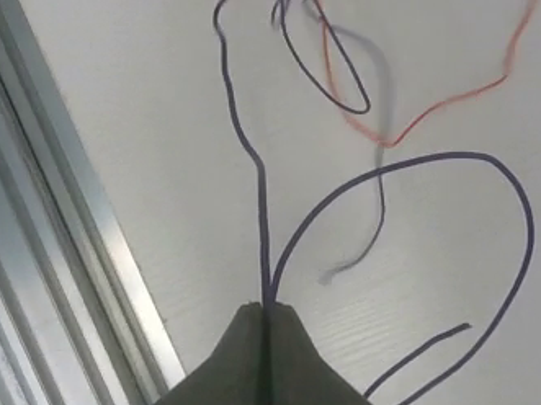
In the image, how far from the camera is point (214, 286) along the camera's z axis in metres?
0.395

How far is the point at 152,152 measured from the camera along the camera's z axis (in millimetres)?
400

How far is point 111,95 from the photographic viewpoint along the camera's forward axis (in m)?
0.402

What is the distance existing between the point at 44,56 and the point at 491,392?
0.348 metres

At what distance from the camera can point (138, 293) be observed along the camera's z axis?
0.397 m

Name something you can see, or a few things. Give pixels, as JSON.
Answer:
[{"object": "purple cable", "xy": [263, 237]}]

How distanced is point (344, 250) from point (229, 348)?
0.937 ft

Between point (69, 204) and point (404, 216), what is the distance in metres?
0.209

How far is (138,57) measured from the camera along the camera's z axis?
15.81 inches

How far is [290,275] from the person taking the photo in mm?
394

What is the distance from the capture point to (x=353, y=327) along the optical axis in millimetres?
391

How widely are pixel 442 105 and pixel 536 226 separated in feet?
0.308

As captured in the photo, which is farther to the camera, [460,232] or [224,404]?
[460,232]

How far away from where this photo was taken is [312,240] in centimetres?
39.4

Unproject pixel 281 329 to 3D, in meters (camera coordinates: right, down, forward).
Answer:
(0.002, 0.025, 0.126)

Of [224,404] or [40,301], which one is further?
[40,301]

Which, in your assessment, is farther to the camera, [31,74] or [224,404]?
[31,74]

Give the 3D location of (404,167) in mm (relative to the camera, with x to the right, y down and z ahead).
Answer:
(82, -21, 393)
